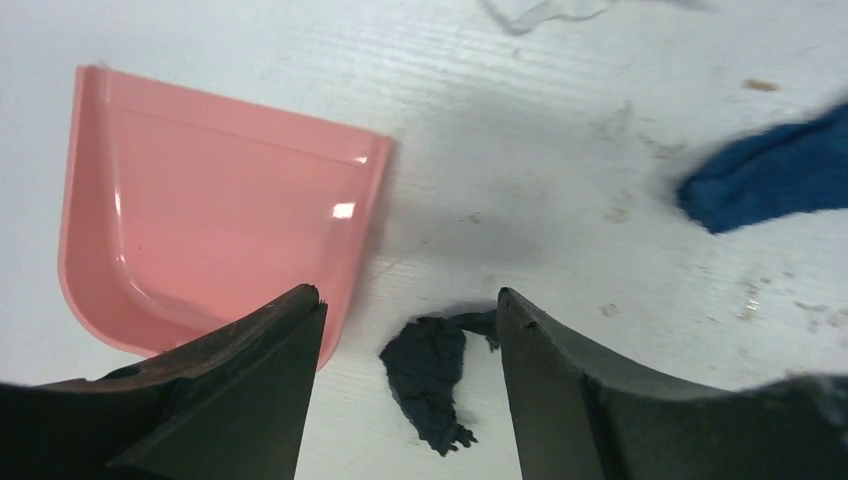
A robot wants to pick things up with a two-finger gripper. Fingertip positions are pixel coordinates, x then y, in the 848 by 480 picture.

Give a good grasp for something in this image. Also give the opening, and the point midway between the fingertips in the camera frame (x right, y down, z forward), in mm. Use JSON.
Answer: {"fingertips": [[53, 219], [126, 231]], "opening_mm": 41, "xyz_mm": [-169, -10, 218]}

